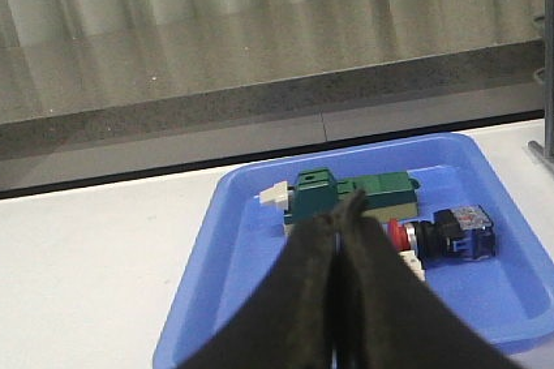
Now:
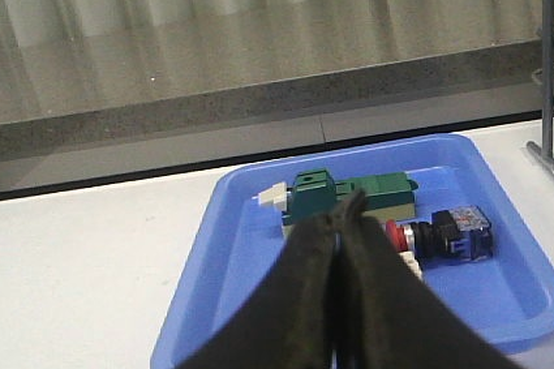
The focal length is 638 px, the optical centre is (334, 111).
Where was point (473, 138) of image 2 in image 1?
[475, 138]
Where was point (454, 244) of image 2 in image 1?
[456, 243]
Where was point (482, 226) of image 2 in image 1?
[485, 225]
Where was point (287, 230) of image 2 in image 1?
[288, 229]
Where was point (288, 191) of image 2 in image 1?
[290, 190]
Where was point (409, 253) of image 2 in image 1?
[411, 252]
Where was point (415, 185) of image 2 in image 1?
[417, 185]
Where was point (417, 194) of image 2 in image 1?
[419, 194]
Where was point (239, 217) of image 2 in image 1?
[240, 216]
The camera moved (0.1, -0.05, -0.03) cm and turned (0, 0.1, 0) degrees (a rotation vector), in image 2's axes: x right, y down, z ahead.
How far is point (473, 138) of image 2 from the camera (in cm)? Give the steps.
Same point in image 1: (475, 138)
Lens distortion: small
Corrected for the turn = (475, 138) rotated by (0, -0.1, 0) degrees = (474, 138)
Disparity in x = 474 - 473 = 1 px, too small to triangulate
Depth by eye ~ 71.7 cm
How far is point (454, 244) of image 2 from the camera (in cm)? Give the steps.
Same point in image 1: (456, 243)
Lens distortion: small
Corrected for the turn = (456, 243) rotated by (0, -0.1, 0) degrees = (455, 243)
Disparity in x = 455 - 454 = 1 px, too small to triangulate
Depth by eye ~ 47.9 cm
